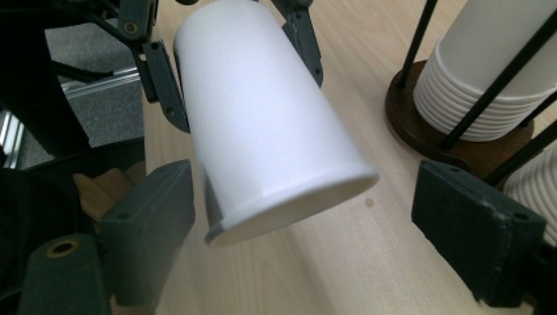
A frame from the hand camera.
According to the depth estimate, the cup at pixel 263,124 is 9.0 cm from the camera.
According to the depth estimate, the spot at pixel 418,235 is 18.4 cm from the camera.
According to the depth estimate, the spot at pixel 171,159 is 22.5 cm from the camera.
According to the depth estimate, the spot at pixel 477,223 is 6.6 cm from the camera.
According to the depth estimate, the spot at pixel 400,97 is 23.1 cm from the camera.
